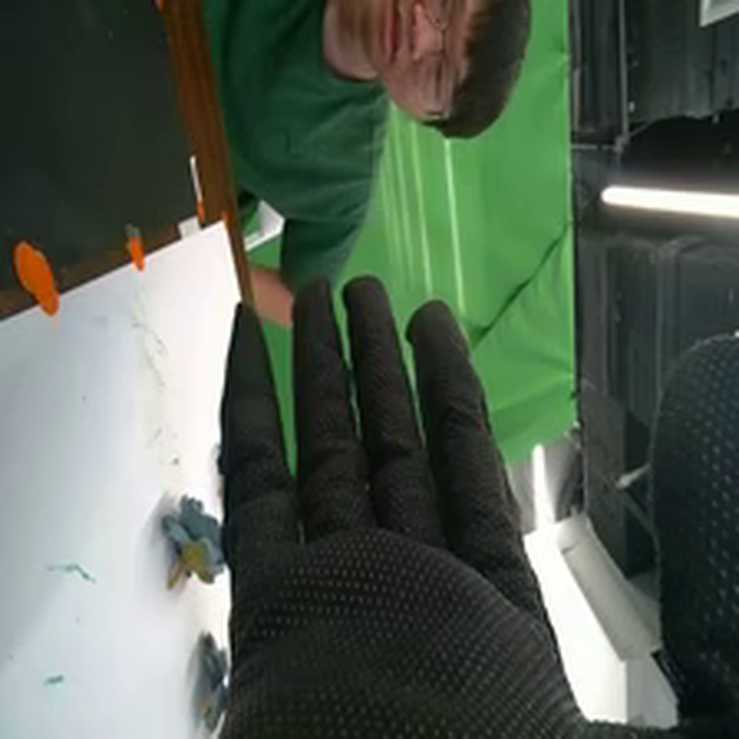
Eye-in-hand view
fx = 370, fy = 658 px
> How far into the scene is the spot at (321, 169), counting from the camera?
About 75.5 centimetres
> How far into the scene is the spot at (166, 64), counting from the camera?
About 32.5 centimetres
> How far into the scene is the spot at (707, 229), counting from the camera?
About 203.0 centimetres
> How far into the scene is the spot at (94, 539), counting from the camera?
About 17.8 centimetres
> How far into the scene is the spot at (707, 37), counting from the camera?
About 186.6 centimetres
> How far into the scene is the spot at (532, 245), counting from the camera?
About 145.0 centimetres
